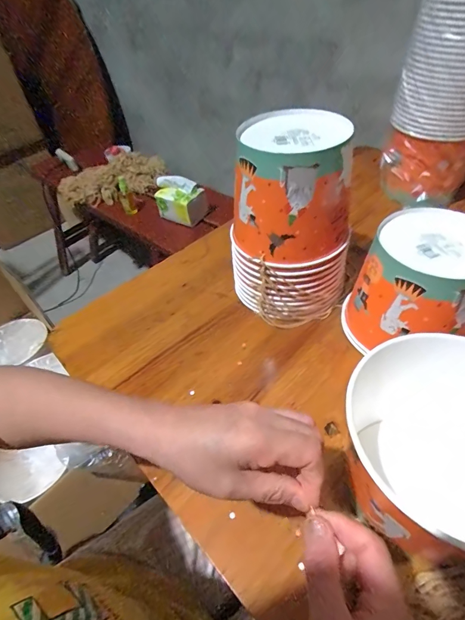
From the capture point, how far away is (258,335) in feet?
1.62

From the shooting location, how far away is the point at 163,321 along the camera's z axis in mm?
522

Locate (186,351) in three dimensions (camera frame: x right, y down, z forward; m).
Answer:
(-0.064, 0.057, 0.480)

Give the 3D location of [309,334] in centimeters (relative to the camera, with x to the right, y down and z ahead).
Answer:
(10.7, 3.4, 48.7)

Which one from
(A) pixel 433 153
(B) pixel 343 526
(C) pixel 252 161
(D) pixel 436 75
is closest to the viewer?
(B) pixel 343 526

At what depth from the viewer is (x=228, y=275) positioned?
1.875 ft

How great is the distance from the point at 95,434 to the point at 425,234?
40.5 centimetres

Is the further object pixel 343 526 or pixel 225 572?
pixel 225 572

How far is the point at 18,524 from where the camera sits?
416mm

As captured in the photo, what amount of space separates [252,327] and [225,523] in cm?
24.9

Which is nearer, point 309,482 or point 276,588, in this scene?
point 309,482

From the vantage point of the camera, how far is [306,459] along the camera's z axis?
0.742ft

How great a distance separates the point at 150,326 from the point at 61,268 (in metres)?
1.46

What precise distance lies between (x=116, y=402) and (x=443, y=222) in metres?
0.41

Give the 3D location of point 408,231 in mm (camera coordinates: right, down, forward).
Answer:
(207, -93, 410)

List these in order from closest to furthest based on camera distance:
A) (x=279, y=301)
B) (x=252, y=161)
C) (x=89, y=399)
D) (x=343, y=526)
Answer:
(x=343, y=526)
(x=89, y=399)
(x=252, y=161)
(x=279, y=301)

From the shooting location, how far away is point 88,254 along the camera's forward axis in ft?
5.71

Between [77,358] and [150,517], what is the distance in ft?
0.80

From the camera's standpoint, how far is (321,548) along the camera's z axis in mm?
219

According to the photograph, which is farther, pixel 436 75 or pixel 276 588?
pixel 436 75

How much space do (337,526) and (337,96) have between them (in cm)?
106.5

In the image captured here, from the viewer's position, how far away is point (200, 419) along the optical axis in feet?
0.81

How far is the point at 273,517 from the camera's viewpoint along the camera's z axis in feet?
1.11
